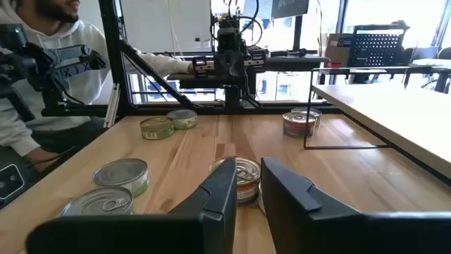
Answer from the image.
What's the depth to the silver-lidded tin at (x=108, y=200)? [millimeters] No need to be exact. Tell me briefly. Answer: Roughly 319 millimetres.
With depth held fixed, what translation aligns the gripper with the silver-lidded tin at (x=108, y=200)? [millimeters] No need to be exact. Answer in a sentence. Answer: Move 182 millimetres left and 152 millimetres down.
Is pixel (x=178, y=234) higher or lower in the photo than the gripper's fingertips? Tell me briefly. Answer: In the photo, pixel (x=178, y=234) appears lower than the gripper's fingertips.
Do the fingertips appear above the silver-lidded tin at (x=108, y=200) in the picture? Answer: Yes.
